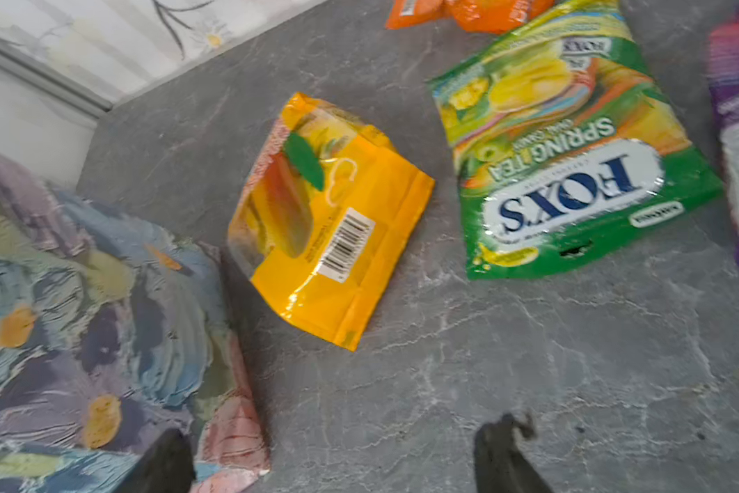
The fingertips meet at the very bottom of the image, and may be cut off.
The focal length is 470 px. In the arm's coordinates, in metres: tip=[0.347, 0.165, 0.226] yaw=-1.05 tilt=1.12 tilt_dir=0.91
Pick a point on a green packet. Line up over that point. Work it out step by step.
Green packet: at (581, 166)
Going straight down, the gripper lands at: (585, 475)
Error right in the picture ≈ 0.041 m
Error up in the picture ≈ 0.144 m
Picture right, in the arm's axes = (cos(yaw), sin(yaw)) = (cos(-1.05), sin(-1.05)) = (0.498, -0.867)
Picture up, in the arm's axes = (-sin(yaw), cos(yaw)) = (0.867, 0.498)
Move = error right × picture right + error up × picture up = 0.041 × (0.498, -0.867) + 0.144 × (0.867, 0.498) = (0.145, 0.036) m
Goal = tip + move = (0.347, 0.165) + (0.145, 0.036) = (0.492, 0.201) m
Length of the move = √(0.145² + 0.036²) = 0.149 m
Lined up already (within 0.02 m)? 0.149 ≥ 0.02, so no
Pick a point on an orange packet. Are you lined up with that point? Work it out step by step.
Orange packet: at (335, 198)
Going straight down, the gripper lands at: (585, 475)
Error right in the picture ≈ -0.110 m
Error up in the picture ≈ 0.162 m
Picture right, in the arm's axes = (cos(yaw), sin(yaw)) = (cos(-1.05), sin(-1.05)) = (0.498, -0.867)
Picture up, in the arm's axes = (-sin(yaw), cos(yaw)) = (0.867, 0.498)
Move = error right × picture right + error up × picture up = -0.110 × (0.498, -0.867) + 0.162 × (0.867, 0.498) = (0.086, 0.176) m
Goal = tip + move = (0.347, 0.165) + (0.086, 0.176) = (0.433, 0.341) m
Length of the move = √(0.086² + 0.176²) = 0.196 m
Lined up (within 0.02 m)? 0.196 ≥ 0.02, so no
